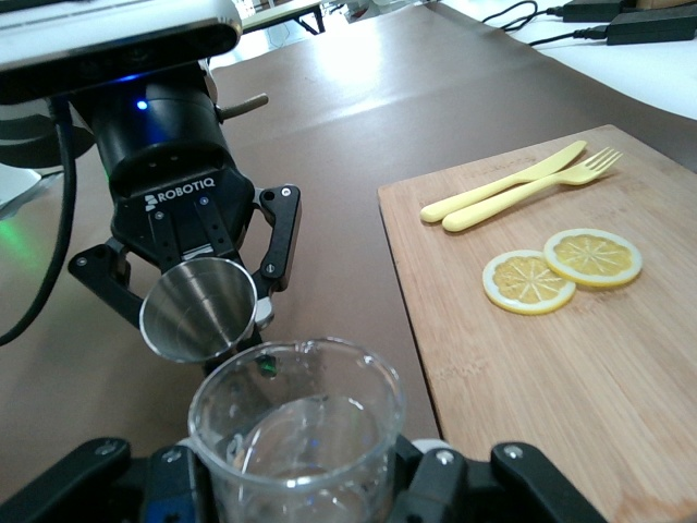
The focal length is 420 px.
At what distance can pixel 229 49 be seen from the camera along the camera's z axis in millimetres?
193

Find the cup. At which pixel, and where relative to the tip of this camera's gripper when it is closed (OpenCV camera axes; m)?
(296, 437), offset (-0.008, 0.001, -0.016)

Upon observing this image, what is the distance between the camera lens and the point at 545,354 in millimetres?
237

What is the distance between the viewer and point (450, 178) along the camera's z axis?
0.41m

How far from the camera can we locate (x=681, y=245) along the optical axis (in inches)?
10.73

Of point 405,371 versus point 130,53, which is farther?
point 405,371

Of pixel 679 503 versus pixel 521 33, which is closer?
pixel 679 503

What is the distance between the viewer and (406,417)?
0.806 feet

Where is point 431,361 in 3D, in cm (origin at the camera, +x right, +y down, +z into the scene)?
(4.9, 5.9, 25.3)

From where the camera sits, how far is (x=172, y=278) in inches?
7.49

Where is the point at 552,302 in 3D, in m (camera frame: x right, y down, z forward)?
(0.125, 0.024, 0.259)

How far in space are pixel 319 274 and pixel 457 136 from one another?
26.6 centimetres

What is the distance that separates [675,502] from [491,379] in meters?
0.09

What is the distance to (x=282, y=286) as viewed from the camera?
240mm

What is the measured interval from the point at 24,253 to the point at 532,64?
31.13 inches

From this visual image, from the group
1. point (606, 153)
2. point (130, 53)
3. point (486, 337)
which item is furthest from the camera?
point (606, 153)

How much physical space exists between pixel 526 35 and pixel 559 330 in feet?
2.33

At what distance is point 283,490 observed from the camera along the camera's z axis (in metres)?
0.10
